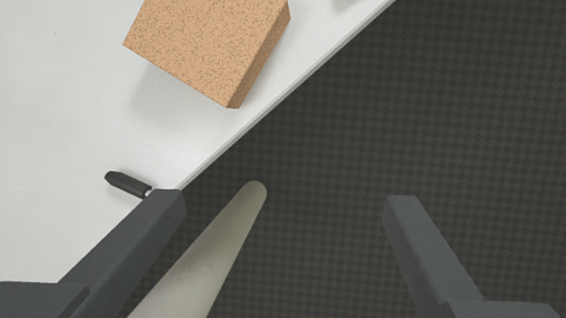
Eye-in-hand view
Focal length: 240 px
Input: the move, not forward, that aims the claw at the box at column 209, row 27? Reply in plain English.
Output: For the TCP to aim directly at the box, the required in-plane correction is 53mm to the left and 72mm up.
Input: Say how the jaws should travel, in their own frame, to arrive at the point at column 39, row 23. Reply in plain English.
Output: Getting the fingertips onto the point at column 39, row 23 requires moving 200mm to the left, 77mm up and 116mm forward.
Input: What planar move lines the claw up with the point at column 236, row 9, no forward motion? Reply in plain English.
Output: To aim the arm at the point at column 236, row 9, jog it 36mm to the left and 83mm up.
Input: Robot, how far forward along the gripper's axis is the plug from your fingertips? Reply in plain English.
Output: Looking down the gripper's axis, the fingertips are behind the plug by 71mm.
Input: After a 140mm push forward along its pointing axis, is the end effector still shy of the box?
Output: No
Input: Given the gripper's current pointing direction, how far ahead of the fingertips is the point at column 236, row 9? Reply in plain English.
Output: The point at column 236, row 9 lies ahead of the gripper tips, along the gripper axis, by 85mm.
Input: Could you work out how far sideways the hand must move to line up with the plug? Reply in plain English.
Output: In the left-right direction, the plug is displaced from the claw by 128mm to the left.
